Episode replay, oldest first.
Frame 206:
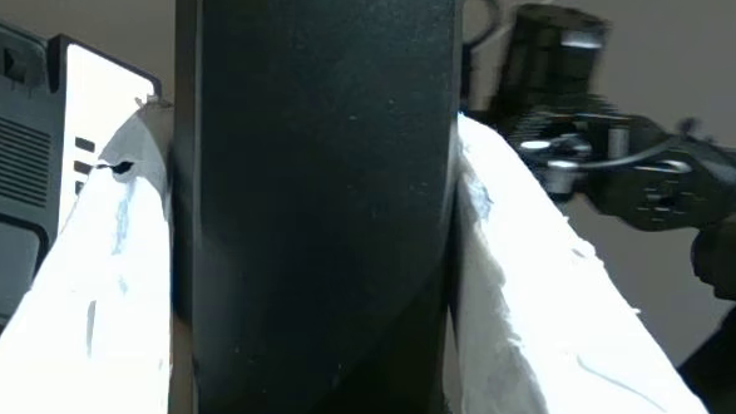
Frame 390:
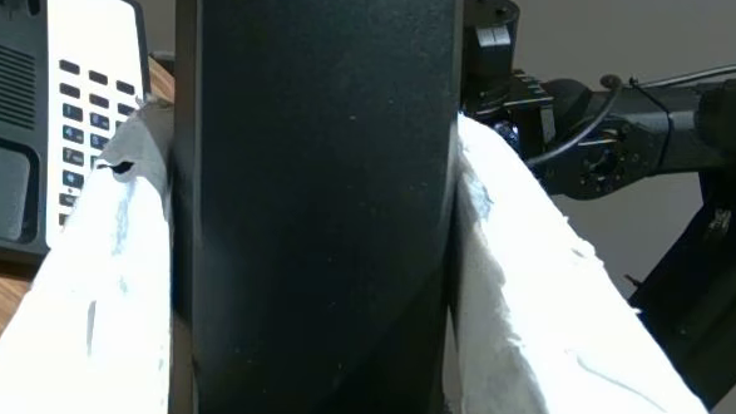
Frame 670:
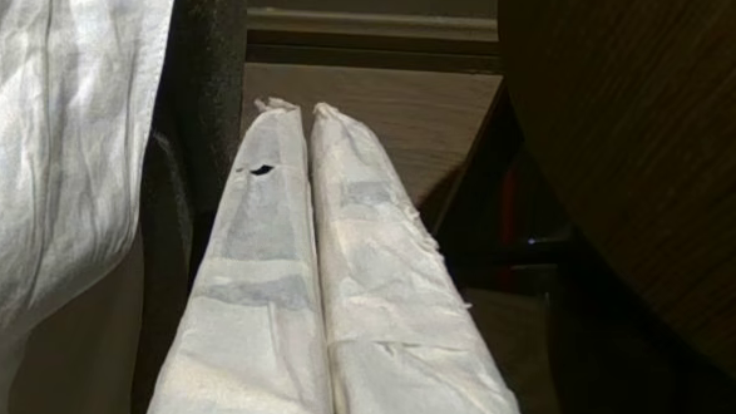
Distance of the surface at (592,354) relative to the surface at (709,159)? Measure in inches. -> 22.0 inches
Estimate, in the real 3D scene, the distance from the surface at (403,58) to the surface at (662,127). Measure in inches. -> 24.4 inches
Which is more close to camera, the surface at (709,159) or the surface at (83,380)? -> The surface at (709,159)
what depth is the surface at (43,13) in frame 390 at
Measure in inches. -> 19.4 inches
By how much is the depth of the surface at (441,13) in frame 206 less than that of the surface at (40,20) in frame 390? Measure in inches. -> 15.5 inches
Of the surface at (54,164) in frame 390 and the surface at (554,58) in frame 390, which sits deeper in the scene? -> The surface at (554,58) in frame 390
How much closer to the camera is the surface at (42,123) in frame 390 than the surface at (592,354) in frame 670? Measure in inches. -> 13.0 inches
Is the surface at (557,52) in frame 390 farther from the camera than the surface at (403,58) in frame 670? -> Yes
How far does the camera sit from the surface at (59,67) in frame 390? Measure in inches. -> 19.6 inches
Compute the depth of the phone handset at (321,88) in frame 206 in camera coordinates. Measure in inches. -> 3.8 inches
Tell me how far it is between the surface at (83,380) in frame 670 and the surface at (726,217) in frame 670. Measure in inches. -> 10.4 inches
